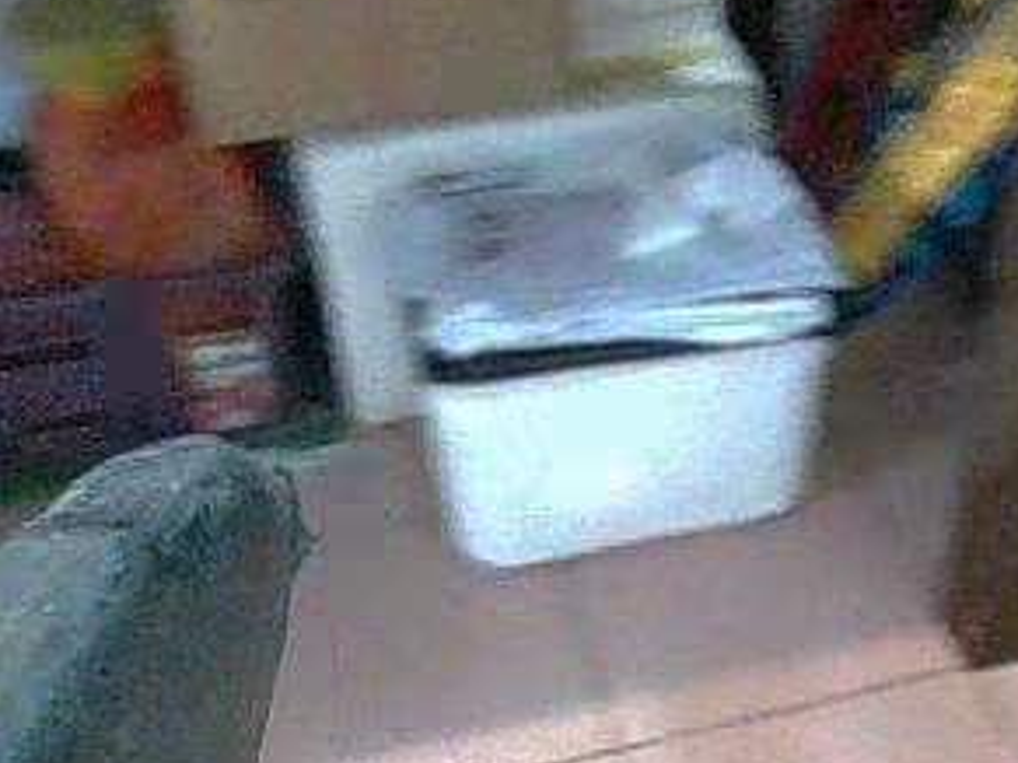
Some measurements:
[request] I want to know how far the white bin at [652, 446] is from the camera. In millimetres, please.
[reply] 1034 millimetres.
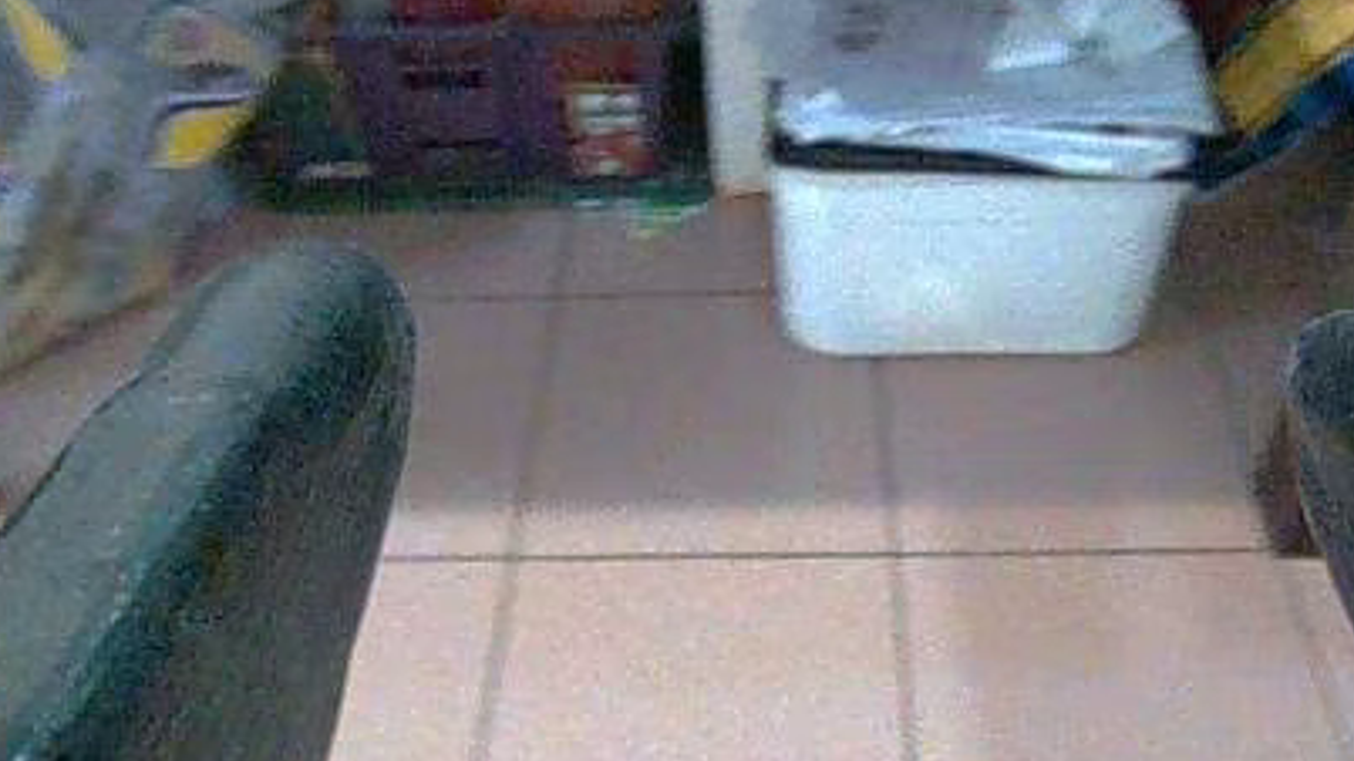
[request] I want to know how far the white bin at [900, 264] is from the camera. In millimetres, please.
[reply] 992 millimetres.
